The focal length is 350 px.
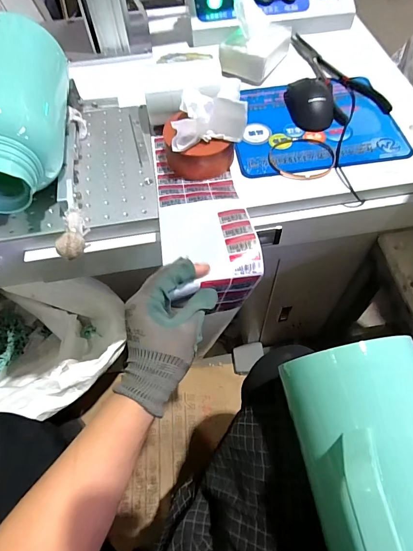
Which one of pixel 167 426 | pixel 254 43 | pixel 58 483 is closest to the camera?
pixel 58 483

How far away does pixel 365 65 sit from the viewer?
0.618 metres

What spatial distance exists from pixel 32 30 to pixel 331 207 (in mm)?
461

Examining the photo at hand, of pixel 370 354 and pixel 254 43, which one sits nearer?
pixel 370 354

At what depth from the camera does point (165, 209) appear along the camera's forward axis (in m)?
0.452

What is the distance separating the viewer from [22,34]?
17.64 inches

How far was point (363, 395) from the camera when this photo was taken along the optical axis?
0.314 meters

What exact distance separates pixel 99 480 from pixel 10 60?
0.477m

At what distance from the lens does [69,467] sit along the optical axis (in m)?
0.304

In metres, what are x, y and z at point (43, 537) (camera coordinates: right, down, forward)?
(-0.132, 0.211, 0.279)

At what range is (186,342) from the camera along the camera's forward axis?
0.339 metres

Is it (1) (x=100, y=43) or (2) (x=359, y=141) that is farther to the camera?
(1) (x=100, y=43)

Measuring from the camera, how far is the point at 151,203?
1.551 feet

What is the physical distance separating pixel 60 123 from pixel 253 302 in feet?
1.864

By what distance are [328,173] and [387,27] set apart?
8.169ft

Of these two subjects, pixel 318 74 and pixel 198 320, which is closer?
pixel 198 320

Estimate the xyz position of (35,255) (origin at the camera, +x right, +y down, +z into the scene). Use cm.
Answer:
(-23.3, -2.7, 47.9)

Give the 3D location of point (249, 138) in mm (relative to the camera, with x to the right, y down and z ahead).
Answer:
(65, -208, 535)

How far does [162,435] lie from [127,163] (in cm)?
64.3

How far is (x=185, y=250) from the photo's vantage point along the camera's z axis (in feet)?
1.303

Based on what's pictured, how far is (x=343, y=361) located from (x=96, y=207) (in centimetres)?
35.8

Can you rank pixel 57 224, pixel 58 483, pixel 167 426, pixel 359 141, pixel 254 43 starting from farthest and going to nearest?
pixel 167 426, pixel 254 43, pixel 359 141, pixel 57 224, pixel 58 483

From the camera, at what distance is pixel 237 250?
38.6 centimetres
